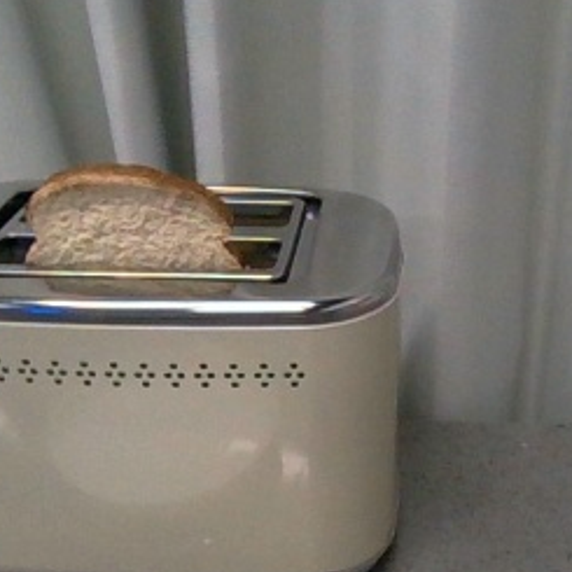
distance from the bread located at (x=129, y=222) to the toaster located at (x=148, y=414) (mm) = 87
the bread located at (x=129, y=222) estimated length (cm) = 9.3
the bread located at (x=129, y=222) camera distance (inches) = 16.4
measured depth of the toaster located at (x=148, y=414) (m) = 0.427
